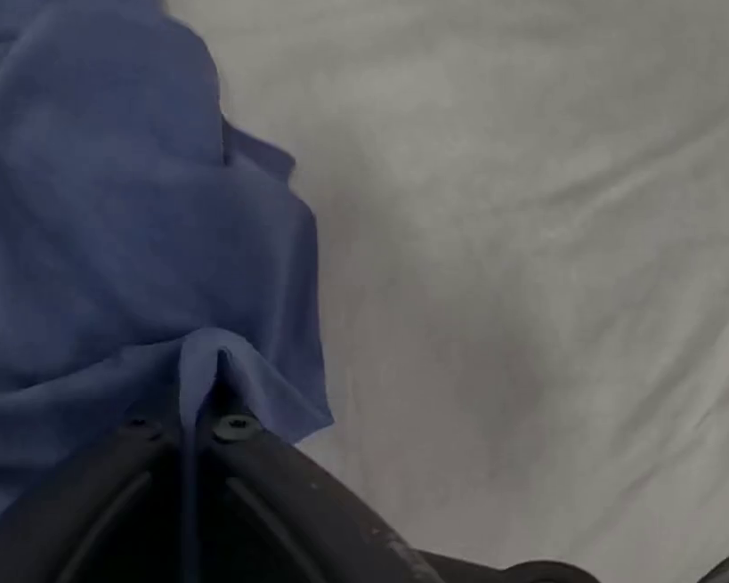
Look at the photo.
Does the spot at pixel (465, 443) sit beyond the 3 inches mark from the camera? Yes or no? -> yes
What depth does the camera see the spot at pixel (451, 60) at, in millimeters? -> about 172 millimeters
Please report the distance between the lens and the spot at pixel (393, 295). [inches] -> about 5.5 inches
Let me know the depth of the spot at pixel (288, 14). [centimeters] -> about 17.3 centimeters
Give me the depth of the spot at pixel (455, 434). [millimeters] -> about 131 millimeters
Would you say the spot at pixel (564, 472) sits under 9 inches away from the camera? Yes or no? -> yes
